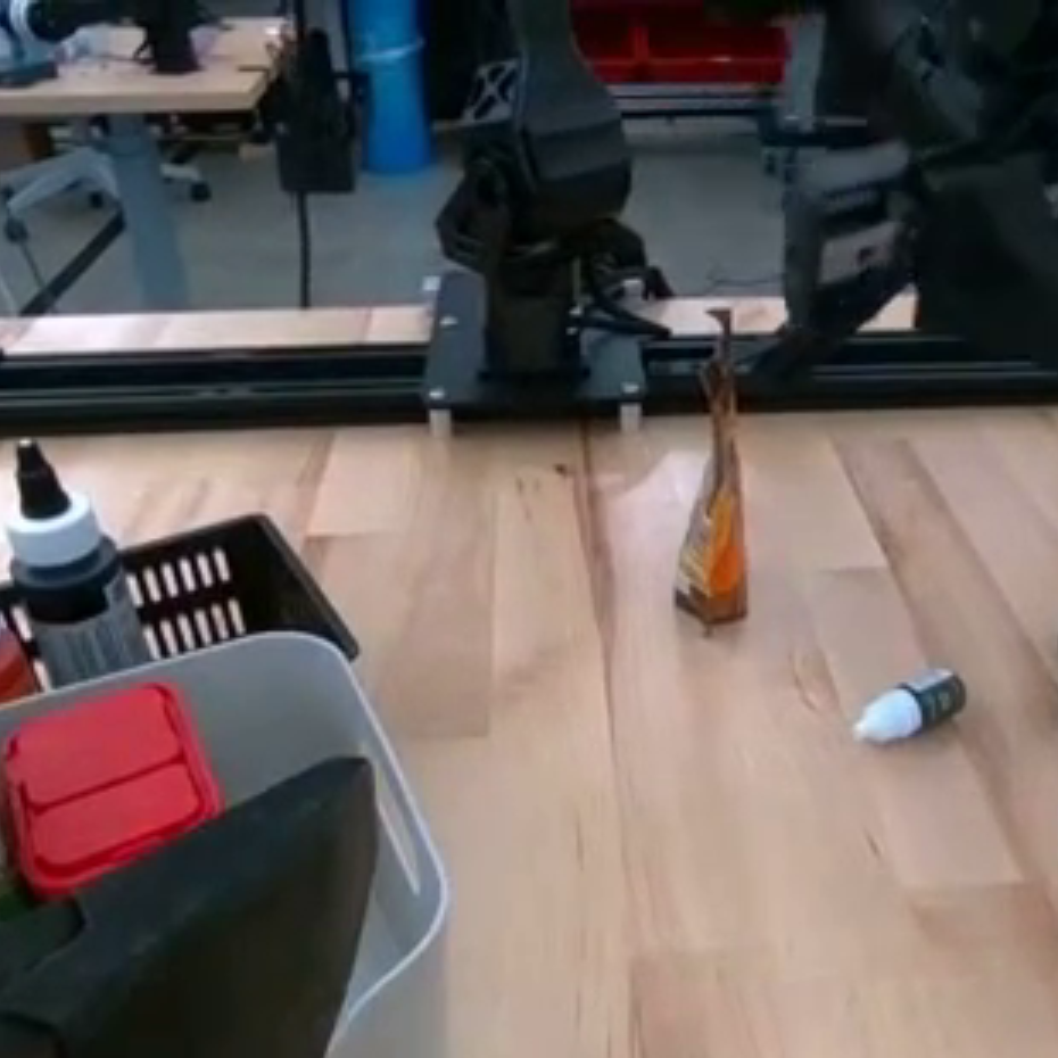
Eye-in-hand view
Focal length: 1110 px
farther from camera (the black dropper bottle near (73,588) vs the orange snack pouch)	orange snack pouch
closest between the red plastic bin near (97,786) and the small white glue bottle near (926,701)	red plastic bin
